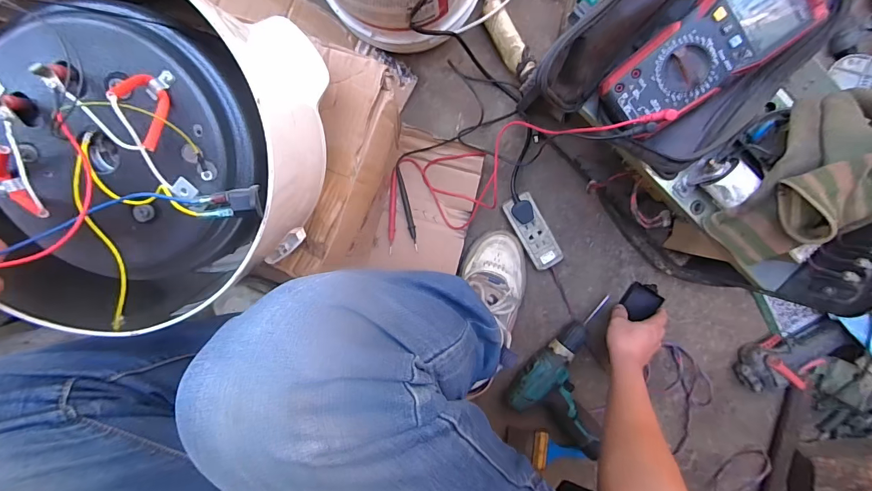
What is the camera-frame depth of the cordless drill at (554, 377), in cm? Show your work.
Edge pixels: (605, 295), (595, 459)
Physical size parallel to the image plane ≈ 28.9 cm
Size in pixels = √((605 - 595)² + (459 - 295)²) = 164 px
Focal length ≈ 390 px
Distance = focal length · physical size / size in pixels = 390 · 28.9 / 164 = 68.7 cm
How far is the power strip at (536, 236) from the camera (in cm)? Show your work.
Edge pixels: (511, 199), (550, 268)
Physical size parallel to the image plane ≈ 13.4 cm
Size in pixels = √((550 - 511)² + (268 - 199)²) = 79 px
Distance = focal length · physical size / size in pixels = 390 · 13.4 / 79 = 66.2 cm
